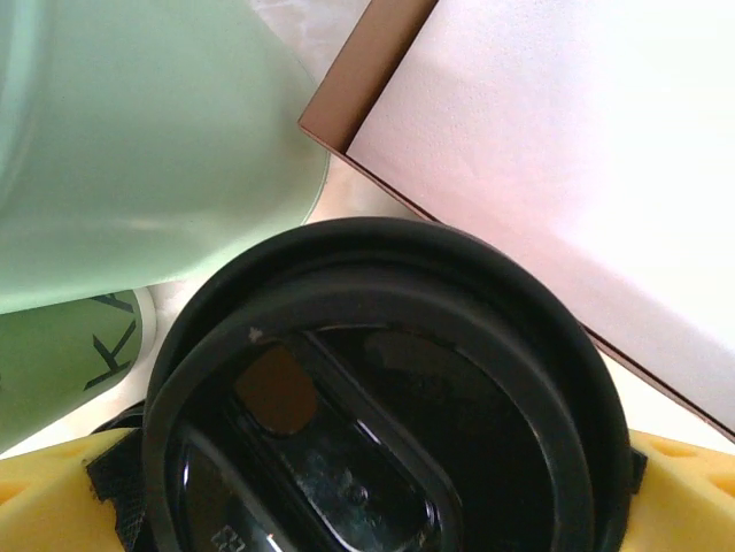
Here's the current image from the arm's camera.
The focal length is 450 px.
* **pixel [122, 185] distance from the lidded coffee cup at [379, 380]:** 5.6 cm
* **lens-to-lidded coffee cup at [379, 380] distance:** 6.8 cm
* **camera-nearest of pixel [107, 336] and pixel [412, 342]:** pixel [412, 342]
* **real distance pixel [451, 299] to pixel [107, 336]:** 15.6 cm
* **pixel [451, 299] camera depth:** 6.6 cm
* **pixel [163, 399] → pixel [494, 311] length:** 5.4 cm
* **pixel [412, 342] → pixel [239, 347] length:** 2.5 cm
